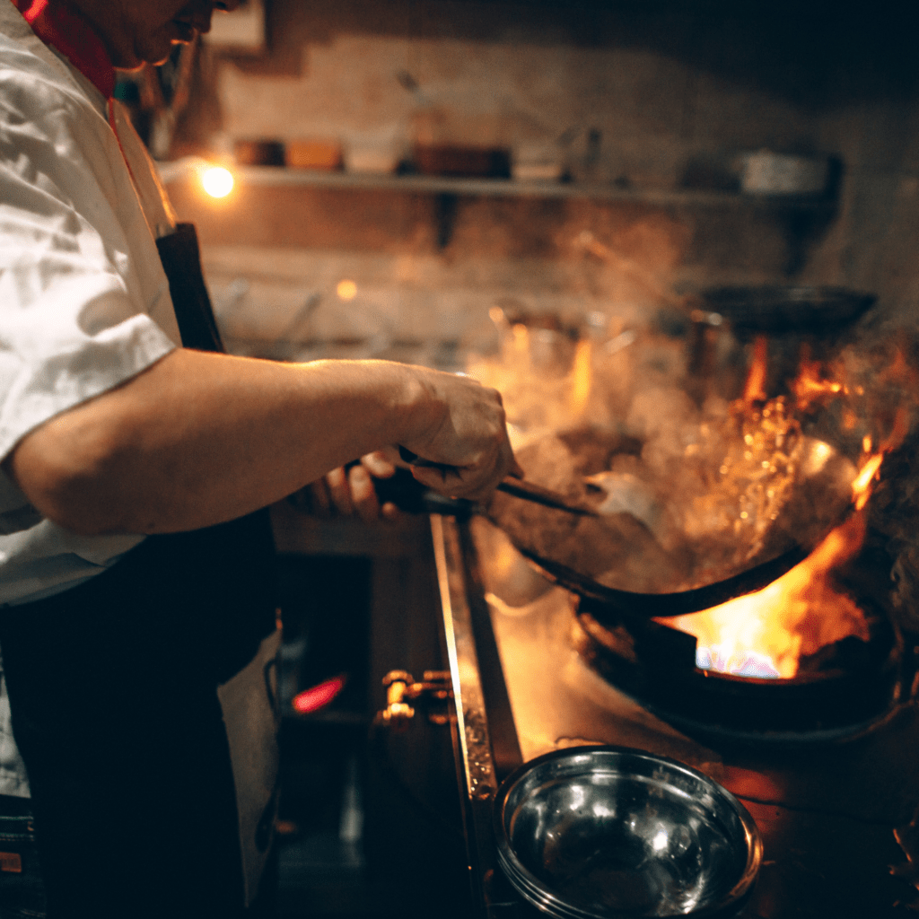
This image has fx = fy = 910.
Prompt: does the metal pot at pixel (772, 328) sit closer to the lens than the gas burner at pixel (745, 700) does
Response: No.

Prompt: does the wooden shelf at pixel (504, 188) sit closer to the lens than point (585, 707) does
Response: No.

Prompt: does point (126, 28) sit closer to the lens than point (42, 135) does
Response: No.

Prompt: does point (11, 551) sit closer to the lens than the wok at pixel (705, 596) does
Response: Yes.

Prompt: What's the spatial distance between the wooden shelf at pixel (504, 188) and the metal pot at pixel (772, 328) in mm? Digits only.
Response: 571

